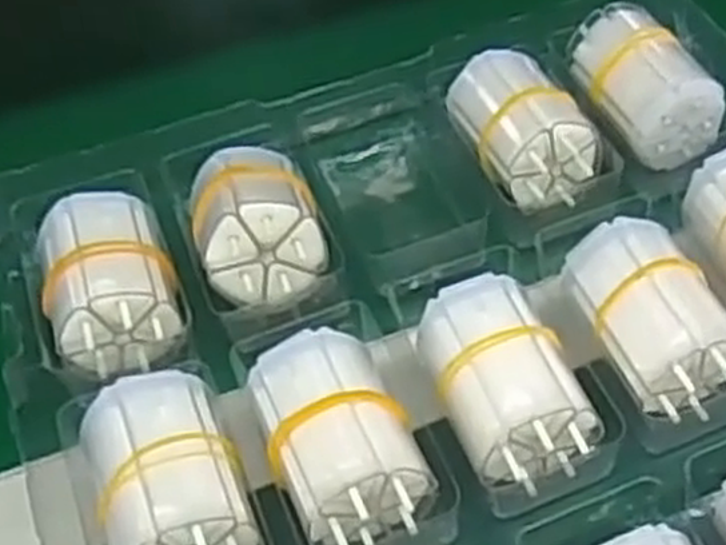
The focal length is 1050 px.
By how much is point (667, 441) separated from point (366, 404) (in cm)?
9.6

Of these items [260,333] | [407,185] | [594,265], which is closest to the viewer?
[594,265]

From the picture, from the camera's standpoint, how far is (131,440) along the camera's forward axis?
0.995 ft

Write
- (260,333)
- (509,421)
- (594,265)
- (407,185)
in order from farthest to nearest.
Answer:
1. (407,185)
2. (260,333)
3. (594,265)
4. (509,421)

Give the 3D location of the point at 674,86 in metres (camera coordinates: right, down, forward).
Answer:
(0.114, -0.068, 0.379)

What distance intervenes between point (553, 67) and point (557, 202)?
63 millimetres

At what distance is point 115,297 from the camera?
34.6 centimetres

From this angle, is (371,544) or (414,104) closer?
(371,544)

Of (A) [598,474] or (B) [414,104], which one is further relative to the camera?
(B) [414,104]

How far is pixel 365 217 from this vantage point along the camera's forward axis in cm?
41.2

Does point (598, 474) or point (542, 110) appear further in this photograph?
point (542, 110)

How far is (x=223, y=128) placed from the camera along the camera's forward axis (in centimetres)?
41.6

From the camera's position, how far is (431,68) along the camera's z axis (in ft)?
1.406

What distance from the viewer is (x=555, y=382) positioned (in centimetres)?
29.5

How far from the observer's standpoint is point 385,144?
43.2cm

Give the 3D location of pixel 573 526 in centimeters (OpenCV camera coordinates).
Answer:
(6.3, 7.6, 30.5)

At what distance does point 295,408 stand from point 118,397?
52mm

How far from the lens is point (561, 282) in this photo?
339 mm

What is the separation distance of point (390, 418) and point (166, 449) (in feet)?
0.205

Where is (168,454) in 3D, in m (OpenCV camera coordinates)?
(-0.053, 0.051, 0.300)

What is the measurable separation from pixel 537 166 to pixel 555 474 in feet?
0.385

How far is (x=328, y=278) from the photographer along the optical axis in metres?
0.361

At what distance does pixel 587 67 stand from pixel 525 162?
0.063 metres
